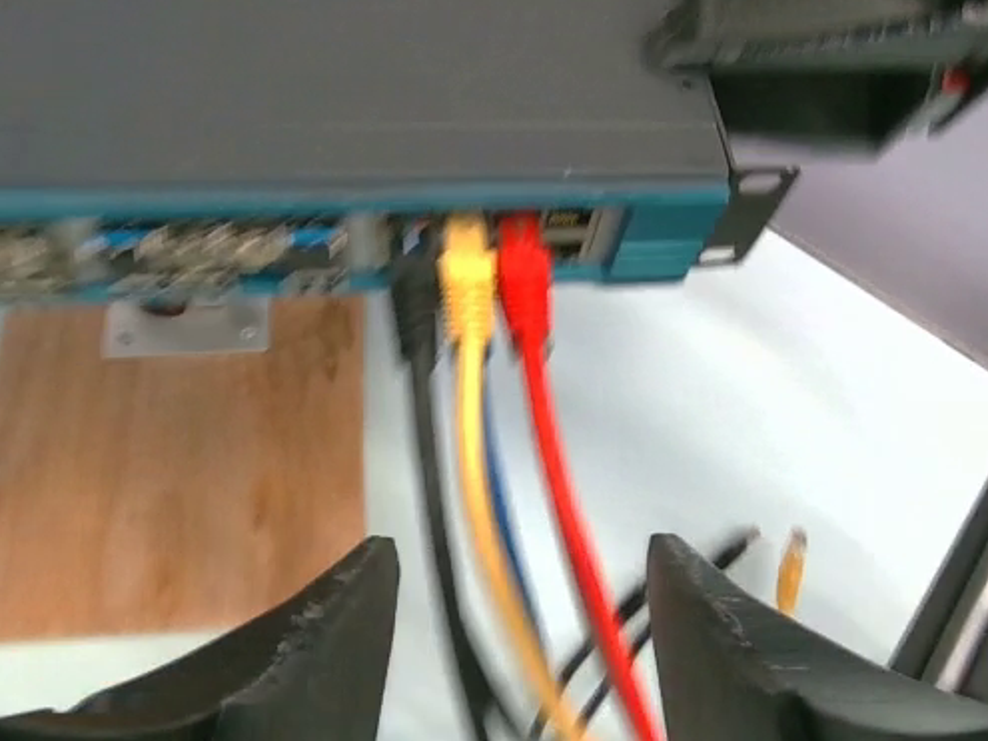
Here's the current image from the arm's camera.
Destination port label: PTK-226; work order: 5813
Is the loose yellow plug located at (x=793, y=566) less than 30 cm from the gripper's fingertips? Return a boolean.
False
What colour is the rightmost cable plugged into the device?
The rightmost plugged-in cable is red.
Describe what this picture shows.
Two dark gripper fingers point toward several coloured cables hanging from a rack-mounted device with a dark top and teal front, with a wood-look panel and a white surface behind.
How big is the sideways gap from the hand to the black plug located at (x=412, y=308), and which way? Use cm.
left 2.7
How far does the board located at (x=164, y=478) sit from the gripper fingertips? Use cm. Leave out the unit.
37.1
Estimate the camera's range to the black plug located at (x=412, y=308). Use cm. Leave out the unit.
19.0
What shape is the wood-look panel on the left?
Rectangular
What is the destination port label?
The destination port label is PTK-226.
